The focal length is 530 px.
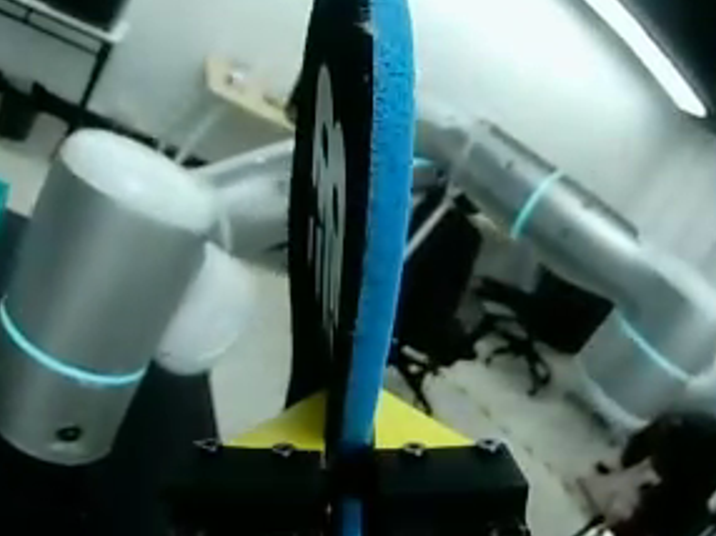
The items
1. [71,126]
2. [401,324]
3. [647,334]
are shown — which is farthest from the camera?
[71,126]

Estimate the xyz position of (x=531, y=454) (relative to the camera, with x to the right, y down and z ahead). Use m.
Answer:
(0.957, 1.065, 2.725)

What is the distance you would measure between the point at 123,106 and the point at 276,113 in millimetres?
1020

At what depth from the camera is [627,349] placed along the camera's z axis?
1.606ft

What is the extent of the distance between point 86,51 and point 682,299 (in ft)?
10.320

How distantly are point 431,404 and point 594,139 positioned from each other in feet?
9.059

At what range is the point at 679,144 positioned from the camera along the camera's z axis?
441.1 centimetres

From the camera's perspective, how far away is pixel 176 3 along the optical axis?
8.558ft

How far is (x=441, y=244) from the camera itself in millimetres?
2044

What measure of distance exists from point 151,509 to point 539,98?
3.841 m

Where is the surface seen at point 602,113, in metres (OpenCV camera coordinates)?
(2.047, -1.227, 3.942)

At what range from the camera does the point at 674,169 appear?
4.427 metres

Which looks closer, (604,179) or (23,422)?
(23,422)

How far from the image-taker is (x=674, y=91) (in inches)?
149.73

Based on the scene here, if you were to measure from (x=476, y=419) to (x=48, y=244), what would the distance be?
275.7cm

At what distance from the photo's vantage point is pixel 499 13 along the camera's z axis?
3.218 m

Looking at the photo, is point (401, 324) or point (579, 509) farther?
point (579, 509)

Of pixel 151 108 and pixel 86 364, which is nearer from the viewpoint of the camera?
pixel 86 364

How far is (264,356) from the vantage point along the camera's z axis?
2.235m

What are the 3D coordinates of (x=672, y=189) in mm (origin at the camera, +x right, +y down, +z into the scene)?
(3050, -668, 4449)

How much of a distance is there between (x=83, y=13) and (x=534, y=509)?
326.9 centimetres

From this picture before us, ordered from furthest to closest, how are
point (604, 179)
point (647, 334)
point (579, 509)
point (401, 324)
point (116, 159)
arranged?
point (604, 179)
point (579, 509)
point (401, 324)
point (647, 334)
point (116, 159)

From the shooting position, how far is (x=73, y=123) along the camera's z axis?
9.074 feet
